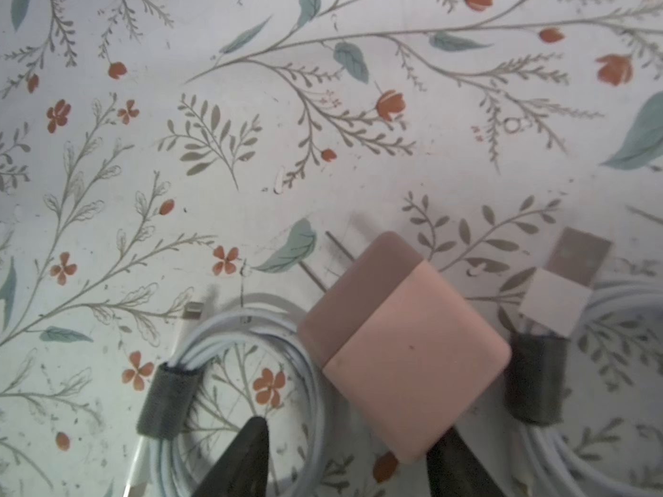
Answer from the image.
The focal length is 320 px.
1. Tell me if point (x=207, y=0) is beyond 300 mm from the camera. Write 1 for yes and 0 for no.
0
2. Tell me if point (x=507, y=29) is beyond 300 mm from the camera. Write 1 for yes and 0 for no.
0
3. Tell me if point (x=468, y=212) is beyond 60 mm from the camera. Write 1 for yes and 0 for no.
1
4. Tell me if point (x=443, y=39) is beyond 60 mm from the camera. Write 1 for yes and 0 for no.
1
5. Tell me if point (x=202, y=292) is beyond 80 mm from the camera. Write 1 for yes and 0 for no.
1
